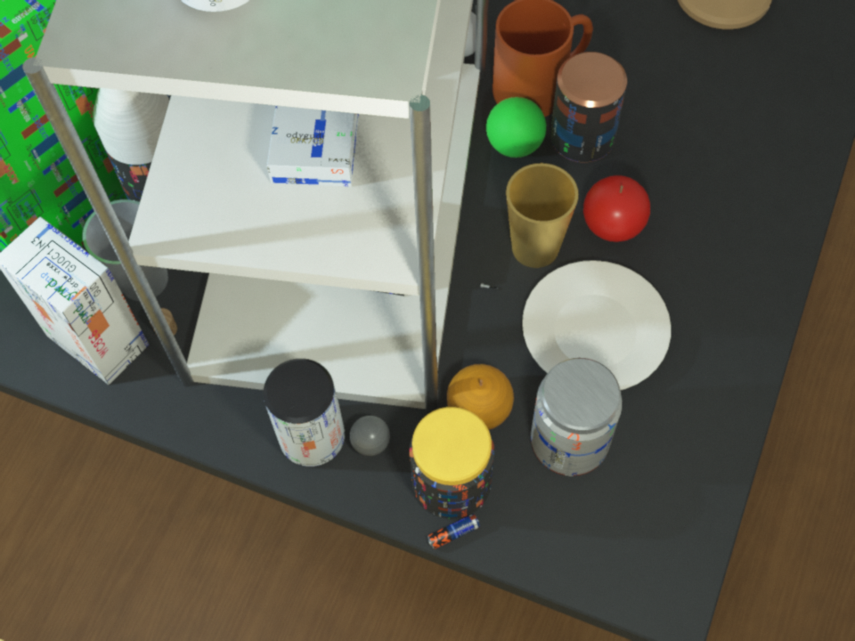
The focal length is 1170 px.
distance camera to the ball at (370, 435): 114.5cm
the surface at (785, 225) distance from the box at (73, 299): 75.6cm
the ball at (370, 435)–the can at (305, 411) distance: 10.0cm
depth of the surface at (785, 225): 129.0cm
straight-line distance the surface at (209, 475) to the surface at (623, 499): 112.4cm
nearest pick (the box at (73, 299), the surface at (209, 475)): The box at (73, 299)
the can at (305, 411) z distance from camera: 106.7cm
